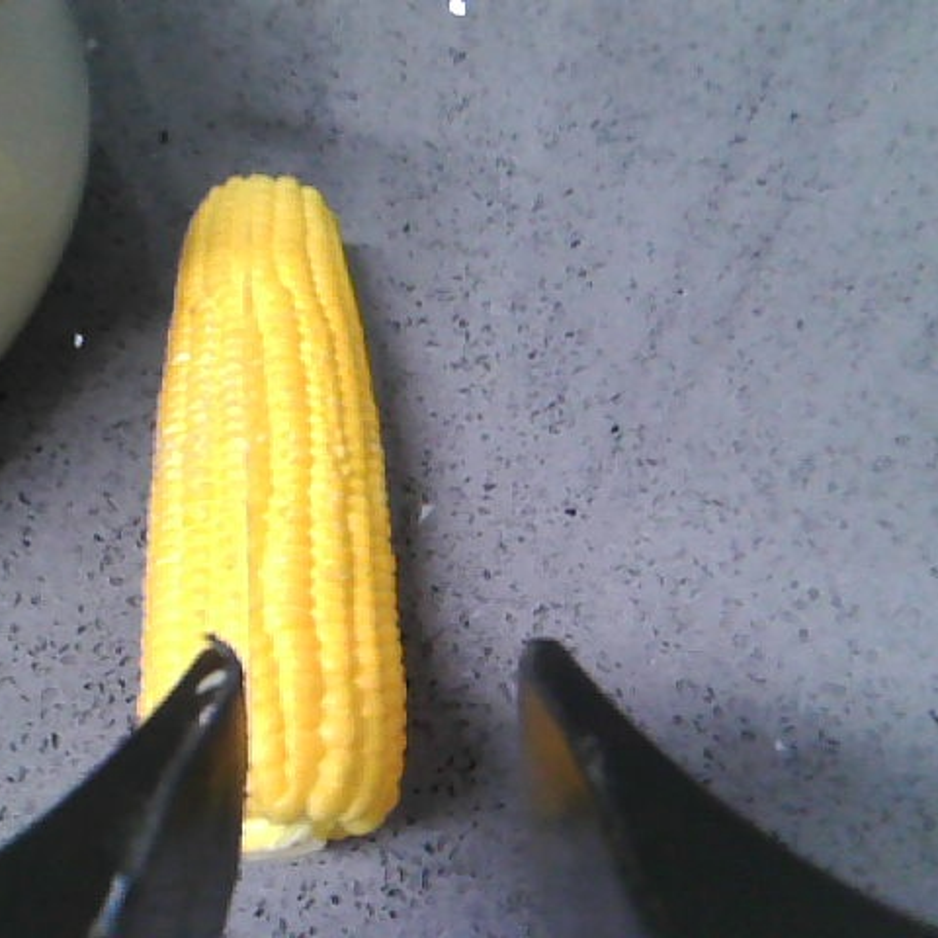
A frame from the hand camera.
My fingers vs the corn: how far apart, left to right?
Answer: left 2.2 centimetres
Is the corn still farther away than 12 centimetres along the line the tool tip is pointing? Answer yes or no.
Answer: no
